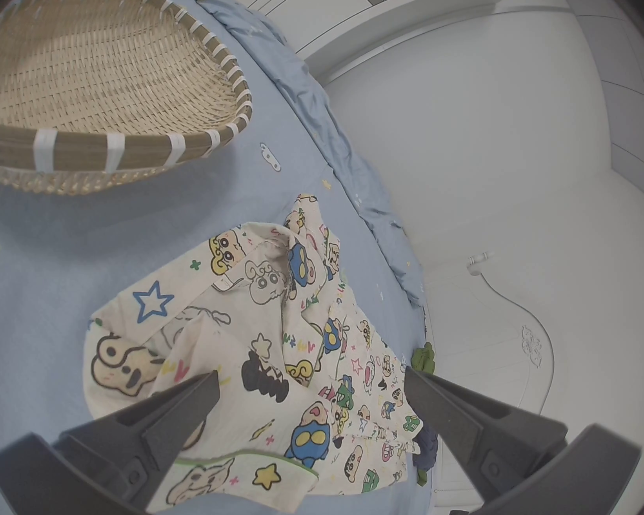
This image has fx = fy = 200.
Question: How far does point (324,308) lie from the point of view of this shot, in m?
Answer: 0.246 meters.

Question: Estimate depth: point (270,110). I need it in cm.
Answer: 36.3 centimeters.

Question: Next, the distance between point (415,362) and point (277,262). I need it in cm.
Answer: 65.1 centimeters.

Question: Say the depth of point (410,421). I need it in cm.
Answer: 36.7 centimeters.

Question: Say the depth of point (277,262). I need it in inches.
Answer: 8.1 inches.

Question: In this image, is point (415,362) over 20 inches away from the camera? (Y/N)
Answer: Y.

